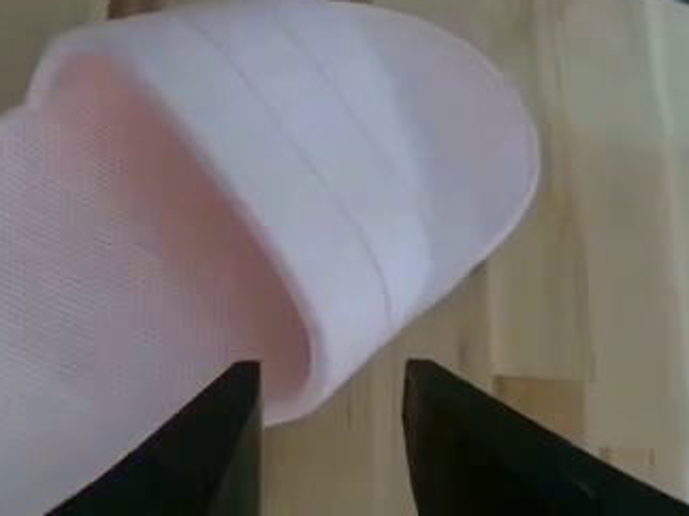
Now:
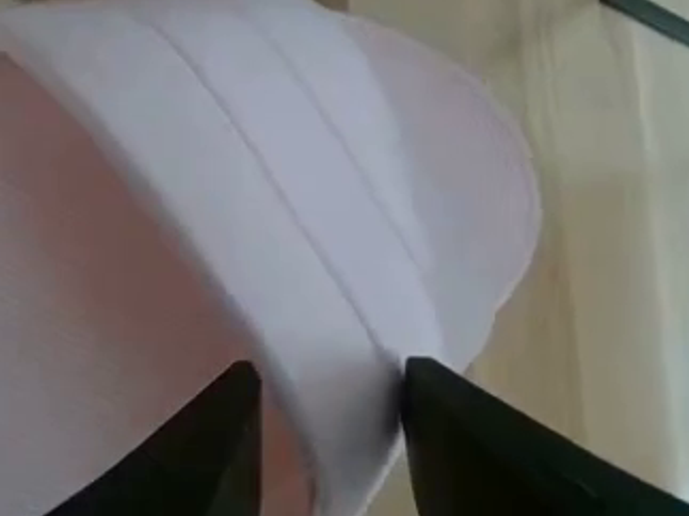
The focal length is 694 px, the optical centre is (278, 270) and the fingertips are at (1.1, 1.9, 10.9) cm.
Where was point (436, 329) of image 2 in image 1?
[428, 262]
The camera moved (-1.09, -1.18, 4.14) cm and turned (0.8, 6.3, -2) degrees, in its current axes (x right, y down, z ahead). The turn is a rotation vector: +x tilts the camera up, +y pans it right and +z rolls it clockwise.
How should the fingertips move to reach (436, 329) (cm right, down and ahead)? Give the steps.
Same point in image 1: (428, 262)
Lens distortion: small
Without the rotation = (428, 262) rotated by (-0.8, -6.3, 2) degrees = (350, 276)
Disparity in x = 350 - 436 = -86 px
Pixels from centre = 350 - 278 = 72 px
Depth = (focal length * move right - pixels from centre * move ahead) / disparity = (694 * (-1.09) - 72 * 4.14) / (-86) = (-756.46 - 298.08) / (-86) = -1054.54 / (-86) = 12.3 cm
Right of the camera = (x - centre x) * depth / focal length = (436 - 278) * 12.3 / 694 = 2.8 cm
Down from the camera = (y - centre y) * depth / focal length = (329 - 270) * 12.3 / 694 = 1.0 cm
From the fingertips = (right, down, depth) - fingertips = (2.8, 1.0, 12.3) - (1.1, 1.9, 10.9) = (1.7, -0.9, 1.4) cm
Would the fingertips close on that exact spot? maybe
